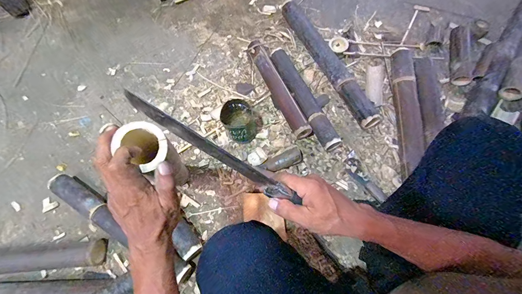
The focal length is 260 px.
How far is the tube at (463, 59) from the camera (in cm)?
94.4
